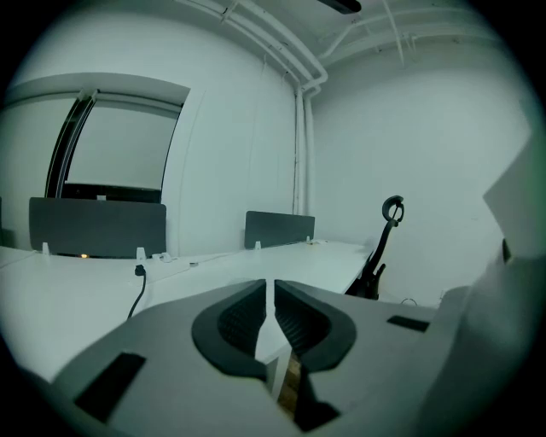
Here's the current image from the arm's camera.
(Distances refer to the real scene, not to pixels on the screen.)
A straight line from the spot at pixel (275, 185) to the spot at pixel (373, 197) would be 944 mm long.
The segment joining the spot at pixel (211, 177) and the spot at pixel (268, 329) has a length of 771 mm.
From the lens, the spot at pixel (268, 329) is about 210 mm away.
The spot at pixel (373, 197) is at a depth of 1043 mm.
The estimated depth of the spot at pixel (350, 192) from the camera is 1188 mm.
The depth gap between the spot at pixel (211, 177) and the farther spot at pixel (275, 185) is 369 mm.
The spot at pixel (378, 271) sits 705 mm from the camera.
